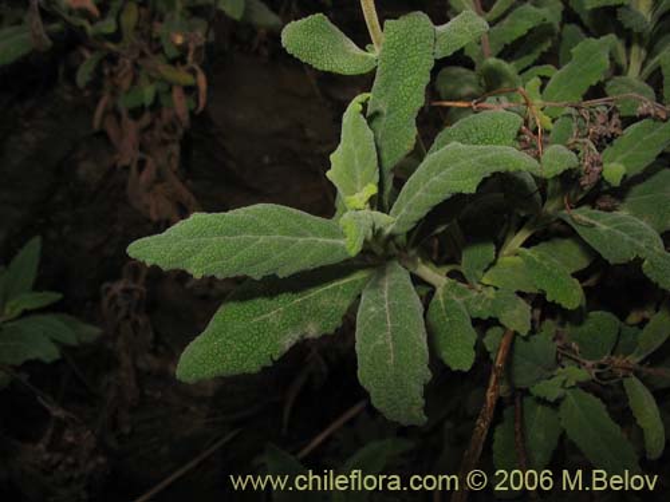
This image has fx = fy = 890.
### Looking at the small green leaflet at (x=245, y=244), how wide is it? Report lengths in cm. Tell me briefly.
That'd be about 1.8 cm.

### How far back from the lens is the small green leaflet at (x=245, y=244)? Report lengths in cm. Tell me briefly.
Close to 25.2 cm.

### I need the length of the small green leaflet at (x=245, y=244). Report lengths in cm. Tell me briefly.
My estimate is 6.2 cm.

